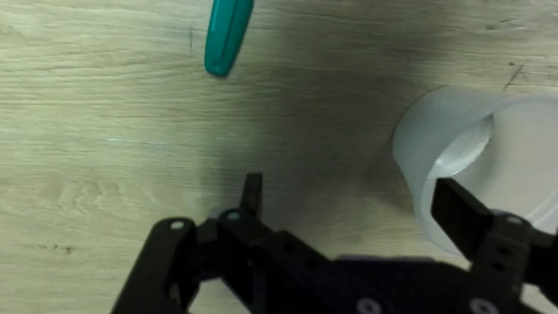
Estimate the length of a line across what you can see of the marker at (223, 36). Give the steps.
Real span ≈ 2.2 cm
Edge pixels: (207, 33), (242, 40)
Span in pixels = √((242 - 207)² + (40 - 33)²) = 36 px
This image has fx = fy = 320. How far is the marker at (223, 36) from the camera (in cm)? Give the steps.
Depth = focal length · real span / span in pixels = 320 · 2.2 / 36 = 19.6 cm
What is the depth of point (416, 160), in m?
0.20
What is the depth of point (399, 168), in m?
0.24
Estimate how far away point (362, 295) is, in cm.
7.1
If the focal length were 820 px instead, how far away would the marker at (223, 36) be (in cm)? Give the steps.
Depth = focal length · real span / span in pixels = 820 · 2.2 / 36 = 50.1 cm
